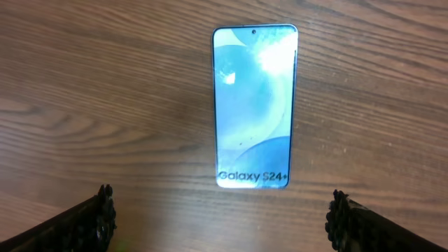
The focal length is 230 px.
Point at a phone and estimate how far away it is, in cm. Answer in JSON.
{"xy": [254, 48], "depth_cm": 20.0}
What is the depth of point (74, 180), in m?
0.26
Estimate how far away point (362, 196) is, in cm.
23.8
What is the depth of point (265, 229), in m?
0.26
